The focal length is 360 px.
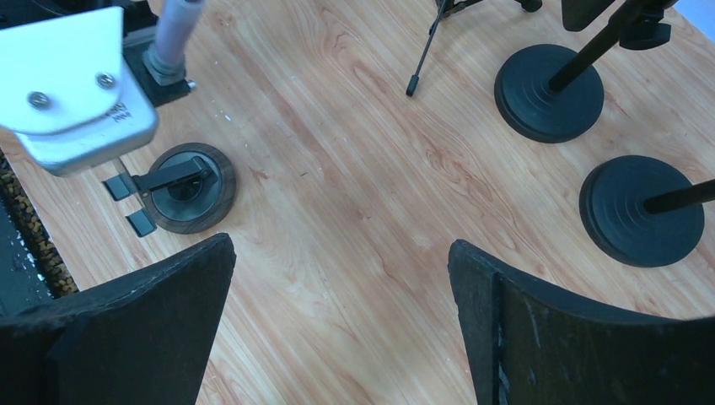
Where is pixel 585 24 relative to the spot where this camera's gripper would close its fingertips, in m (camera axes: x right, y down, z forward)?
(0.151, -0.129, 0.075)

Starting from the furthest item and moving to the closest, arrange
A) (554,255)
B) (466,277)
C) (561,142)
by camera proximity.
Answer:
(561,142)
(554,255)
(466,277)

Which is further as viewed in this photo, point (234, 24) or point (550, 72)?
point (234, 24)

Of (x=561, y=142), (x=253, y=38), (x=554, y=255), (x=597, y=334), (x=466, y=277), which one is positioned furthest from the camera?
(x=253, y=38)

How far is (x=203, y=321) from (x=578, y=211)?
0.37 meters

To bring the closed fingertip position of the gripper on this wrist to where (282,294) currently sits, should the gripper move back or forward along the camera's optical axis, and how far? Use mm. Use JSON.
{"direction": "forward", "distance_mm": 194}

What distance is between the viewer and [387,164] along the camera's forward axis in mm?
374

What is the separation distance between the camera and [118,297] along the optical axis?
8.3cm

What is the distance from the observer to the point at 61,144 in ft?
0.39

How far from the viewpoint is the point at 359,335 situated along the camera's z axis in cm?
33.5

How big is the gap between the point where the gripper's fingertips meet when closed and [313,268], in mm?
208

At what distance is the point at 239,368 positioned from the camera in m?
0.33

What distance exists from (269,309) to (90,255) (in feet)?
0.61

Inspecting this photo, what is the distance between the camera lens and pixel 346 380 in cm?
32.6

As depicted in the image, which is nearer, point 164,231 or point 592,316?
point 592,316

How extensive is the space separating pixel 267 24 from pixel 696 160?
0.49 meters

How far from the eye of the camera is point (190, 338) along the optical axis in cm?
11.1

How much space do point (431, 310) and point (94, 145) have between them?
297 mm

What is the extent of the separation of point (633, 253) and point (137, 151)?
0.50 m

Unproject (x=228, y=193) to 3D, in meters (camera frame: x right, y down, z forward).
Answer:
(-0.123, -0.007, 0.357)

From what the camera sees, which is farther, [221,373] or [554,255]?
[554,255]

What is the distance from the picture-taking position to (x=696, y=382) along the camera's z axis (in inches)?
1.78

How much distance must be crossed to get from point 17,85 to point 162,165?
10.28 inches

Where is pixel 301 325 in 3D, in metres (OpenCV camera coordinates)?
(-0.049, 0.116, 0.337)

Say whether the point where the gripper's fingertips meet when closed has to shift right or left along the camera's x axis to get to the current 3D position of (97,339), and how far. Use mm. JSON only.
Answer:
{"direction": "left", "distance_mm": 45}

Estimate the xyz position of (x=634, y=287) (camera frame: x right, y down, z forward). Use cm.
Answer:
(27.0, 8.3, 34.5)

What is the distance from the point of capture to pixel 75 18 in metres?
0.12
